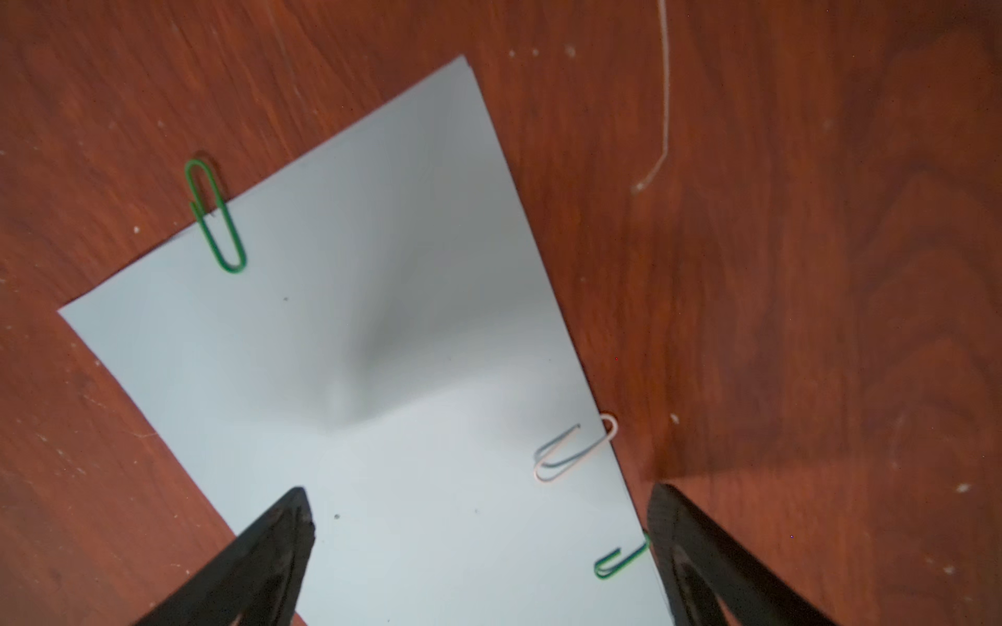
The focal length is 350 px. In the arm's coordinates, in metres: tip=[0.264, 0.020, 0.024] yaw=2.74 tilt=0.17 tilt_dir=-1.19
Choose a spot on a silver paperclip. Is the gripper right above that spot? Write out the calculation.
Silver paperclip: pixel (574, 449)
Going straight down, the gripper lands at: (492, 462)
Gap right in the image ≈ 0.025 m
Gap up in the image ≈ 0.007 m
Image right, in the arm's axes = (cos(yaw), sin(yaw)) = (cos(2.74), sin(2.74)) = (-0.920, 0.391)
Image up, in the arm's axes = (-sin(yaw), cos(yaw)) = (-0.391, -0.920)
Move = gap right × image right + gap up × image up = 0.025 × (-0.920, 0.391) + 0.007 × (-0.391, -0.920) = (-0.026, 0.003) m
Target = tip + move = (0.264, 0.020) + (-0.026, 0.003) = (0.238, 0.023) m
Distance to move = √((-0.026)² + 0.003²) = 0.026 m
Lined up (within 0.02 m)? 0.026 ≥ 0.02, so no
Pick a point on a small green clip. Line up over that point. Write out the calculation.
Small green clip: pixel (621, 560)
Going straight down, the gripper lands at: (492, 462)
Gap right in the image ≈ 0.045 m
Gap up in the image ≈ -0.033 m
Image right, in the arm's axes = (cos(yaw), sin(yaw)) = (cos(2.74), sin(2.74)) = (-0.920, 0.391)
Image up, in the arm's axes = (-sin(yaw), cos(yaw)) = (-0.391, -0.920)
Move = gap right × image right + gap up × image up = 0.045 × (-0.920, 0.391) + (-0.033) × (-0.391, -0.920) = (-0.028, 0.048) m
Target = tip + move = (0.264, 0.020) + (-0.028, 0.048) = (0.236, 0.068) m
Distance to move = √((-0.028)² + 0.048²) = 0.056 m
Already lined up (within 0.02 m)? 0.056 ≥ 0.02, so no
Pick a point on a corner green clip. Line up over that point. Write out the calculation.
Corner green clip: pixel (216, 217)
Going straight down, the gripper lands at: (492, 462)
Gap right in the image ≈ -0.076 m
Gap up in the image ≈ 0.068 m
Image right, in the arm's axes = (cos(yaw), sin(yaw)) = (cos(2.74), sin(2.74)) = (-0.920, 0.391)
Image up, in the arm's axes = (-sin(yaw), cos(yaw)) = (-0.391, -0.920)
Move = gap right × image right + gap up × image up = -0.076 × (-0.920, 0.391) + 0.068 × (-0.391, -0.920) = (0.043, -0.092) m
Target = tip + move = (0.264, 0.020) + (0.043, -0.092) = (0.307, -0.072) m
Distance to move = √(0.043² + (-0.092)²) = 0.102 m
Already lined up (within 0.02 m)? 0.102 ≥ 0.02, so no
